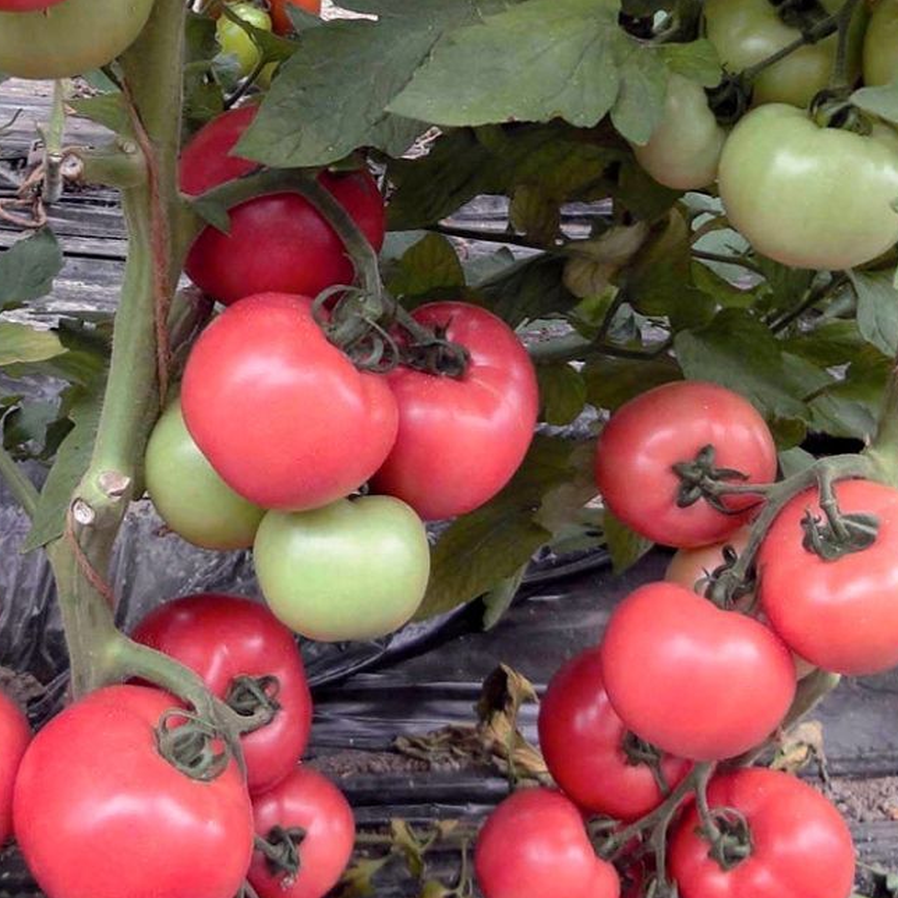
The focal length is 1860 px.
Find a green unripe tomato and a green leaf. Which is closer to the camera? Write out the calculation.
Green unripe tomato: at (66, 20), depth ≈ 57.8 cm
Green leaf: at (524, 63), depth ≈ 63.8 cm
Depths: 57.8 < 63.8
Closer: green unripe tomato
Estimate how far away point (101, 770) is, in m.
0.641
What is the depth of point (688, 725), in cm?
68.7
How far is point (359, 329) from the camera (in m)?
0.657
